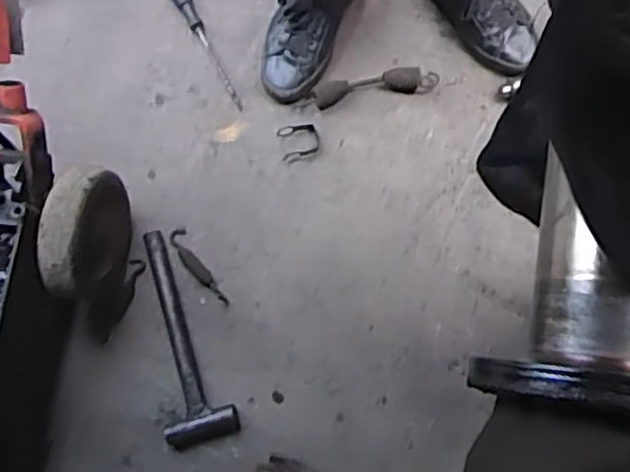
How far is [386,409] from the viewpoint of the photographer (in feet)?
3.008

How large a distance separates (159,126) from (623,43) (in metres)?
0.774

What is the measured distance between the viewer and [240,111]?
100.0 cm

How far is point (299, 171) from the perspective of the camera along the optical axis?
38.62 inches

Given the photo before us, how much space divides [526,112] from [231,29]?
62.7cm

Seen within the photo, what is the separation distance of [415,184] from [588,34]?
64.7 centimetres

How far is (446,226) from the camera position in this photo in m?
0.955

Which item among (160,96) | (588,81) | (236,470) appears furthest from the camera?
(160,96)

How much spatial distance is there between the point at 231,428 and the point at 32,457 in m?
0.259

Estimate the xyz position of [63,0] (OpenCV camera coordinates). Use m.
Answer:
(-0.374, -0.351, 1.054)

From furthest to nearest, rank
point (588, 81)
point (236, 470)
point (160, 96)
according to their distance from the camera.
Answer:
point (160, 96) → point (236, 470) → point (588, 81)

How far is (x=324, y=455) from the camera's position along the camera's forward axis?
0.903 meters

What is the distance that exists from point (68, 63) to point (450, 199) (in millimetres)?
584

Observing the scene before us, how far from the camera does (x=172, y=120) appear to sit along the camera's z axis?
3.280ft

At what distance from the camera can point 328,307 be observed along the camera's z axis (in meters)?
0.946

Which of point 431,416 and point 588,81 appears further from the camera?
point 431,416

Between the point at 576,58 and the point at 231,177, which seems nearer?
the point at 576,58

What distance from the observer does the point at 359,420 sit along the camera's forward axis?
2.999 ft

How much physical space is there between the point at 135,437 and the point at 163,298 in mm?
185

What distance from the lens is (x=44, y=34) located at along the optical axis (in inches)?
40.50

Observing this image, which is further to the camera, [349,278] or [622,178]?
[349,278]

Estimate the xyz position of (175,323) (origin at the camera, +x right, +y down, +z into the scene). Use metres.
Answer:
(-0.187, 0.118, 0.942)

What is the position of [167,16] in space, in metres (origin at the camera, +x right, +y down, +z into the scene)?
(-0.218, -0.324, 1.037)
